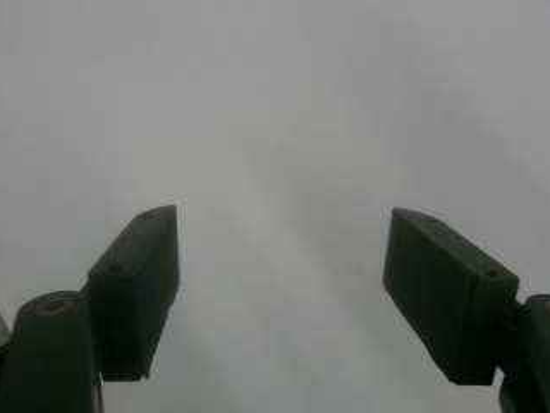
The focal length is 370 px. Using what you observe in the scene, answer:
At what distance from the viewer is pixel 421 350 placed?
0.190 meters

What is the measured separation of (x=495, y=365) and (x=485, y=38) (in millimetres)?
214

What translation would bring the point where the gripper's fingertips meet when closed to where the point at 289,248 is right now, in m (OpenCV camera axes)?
(0.007, 0.016, 0.087)

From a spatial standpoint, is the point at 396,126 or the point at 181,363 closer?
the point at 181,363

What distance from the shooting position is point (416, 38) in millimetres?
224

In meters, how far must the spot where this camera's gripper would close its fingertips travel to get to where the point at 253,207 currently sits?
0.091

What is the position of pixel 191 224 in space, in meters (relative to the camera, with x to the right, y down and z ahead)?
(-0.045, 0.010, 0.200)

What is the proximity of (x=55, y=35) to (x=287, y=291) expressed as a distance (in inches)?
8.09

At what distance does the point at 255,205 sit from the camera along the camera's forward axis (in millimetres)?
203

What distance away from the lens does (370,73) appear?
0.220m

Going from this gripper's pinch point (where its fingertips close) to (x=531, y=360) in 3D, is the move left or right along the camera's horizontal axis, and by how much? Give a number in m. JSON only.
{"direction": "right", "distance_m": 0.039}

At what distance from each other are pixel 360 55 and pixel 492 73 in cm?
7.5

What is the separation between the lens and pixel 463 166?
21.0 cm

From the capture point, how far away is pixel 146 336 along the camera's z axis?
72mm

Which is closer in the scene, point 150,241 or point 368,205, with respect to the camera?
point 150,241

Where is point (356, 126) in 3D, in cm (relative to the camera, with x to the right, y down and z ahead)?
(4.5, -4.5, 21.3)

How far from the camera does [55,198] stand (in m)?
0.199

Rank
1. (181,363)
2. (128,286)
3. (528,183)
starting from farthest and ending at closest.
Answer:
(528,183), (181,363), (128,286)

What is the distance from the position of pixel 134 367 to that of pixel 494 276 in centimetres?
6.9

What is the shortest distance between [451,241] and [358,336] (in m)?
0.123

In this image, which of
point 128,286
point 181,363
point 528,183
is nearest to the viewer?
point 128,286

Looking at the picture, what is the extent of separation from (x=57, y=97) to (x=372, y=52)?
18.6cm

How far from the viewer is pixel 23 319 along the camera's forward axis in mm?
60

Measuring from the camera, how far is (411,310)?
90 millimetres

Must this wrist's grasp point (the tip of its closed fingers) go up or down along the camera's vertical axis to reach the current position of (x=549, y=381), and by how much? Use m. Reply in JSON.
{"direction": "down", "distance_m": 0.018}

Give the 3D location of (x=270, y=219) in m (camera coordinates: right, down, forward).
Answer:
(-0.003, 0.007, 0.202)
